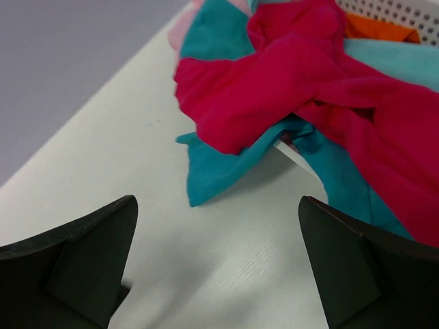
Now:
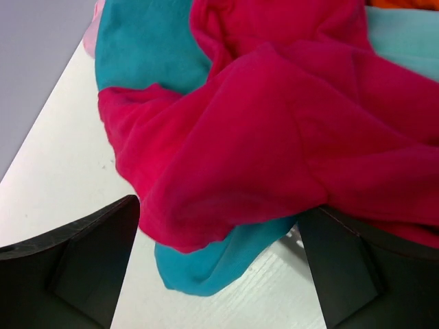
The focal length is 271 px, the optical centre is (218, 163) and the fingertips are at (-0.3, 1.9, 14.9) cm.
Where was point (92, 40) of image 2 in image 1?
[176, 33]
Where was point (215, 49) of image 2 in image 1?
[260, 39]
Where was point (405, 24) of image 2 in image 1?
[362, 45]
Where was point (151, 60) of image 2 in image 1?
[218, 45]
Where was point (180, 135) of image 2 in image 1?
[231, 82]
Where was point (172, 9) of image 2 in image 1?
[234, 20]
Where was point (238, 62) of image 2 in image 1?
[276, 41]
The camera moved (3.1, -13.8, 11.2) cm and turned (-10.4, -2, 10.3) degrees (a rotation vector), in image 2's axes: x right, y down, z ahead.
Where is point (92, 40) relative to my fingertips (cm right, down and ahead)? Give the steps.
Match in image 1: (176, 33)
Lens distortion: small
With the camera's turn undone = (176, 33) rotated by (10.4, 2, -10.3) degrees = (152, -22)
Shift in y = -22 - 40 = -62 px
Pixels from centre = -22 - 163 = -185 px
Depth = (focal length × move down - pixels from centre × move ahead) / shift = (271 × (-13.8) - (-185) × 11.2) / (-62) = (-3739.8 - (-2072)) / (-62) = -1667.8 / (-62) = 26.9 cm
Right of the camera ≈ -12.7 cm
Down from the camera ≈ -12.4 cm
Offset = (right, down, depth) - fingertips = (-12.7, -12.4, 26.9) - (-0.3, 1.9, 14.9) = (-12.4, -14.3, 12.0) cm
Between the fingers? no
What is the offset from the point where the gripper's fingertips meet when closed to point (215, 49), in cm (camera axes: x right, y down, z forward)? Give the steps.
Match in image 1: (260, 39)
Lens distortion: small
With the camera's turn undone = (260, 39) rotated by (10.4, 2, -10.3) degrees = (245, -35)
Shift in y = -35 - 49 = -84 px
Pixels from centre = -35 - 163 = -198 px
Depth = (focal length × move down - pixels from centre × move ahead) / shift = (271 × (-13.8) - (-198) × 11.2) / (-84) = (-3739.8 - (-2217.6)) / (-84) = -1522.2 / (-84) = 18.1 cm
Right of the camera = (x - centre x) × depth / focal length = (215 - 218) × 18.1 / 271 = -0.2 cm
Down from the camera = (y - centre y) × depth / focal length = (49 - 163) × 18.1 / 271 = -7.6 cm
Offset = (right, down, depth) - fingertips = (-0.2, -7.6, 18.1) - (-0.3, 1.9, 14.9) = (0.1, -9.5, 3.2) cm
Between the fingers? no
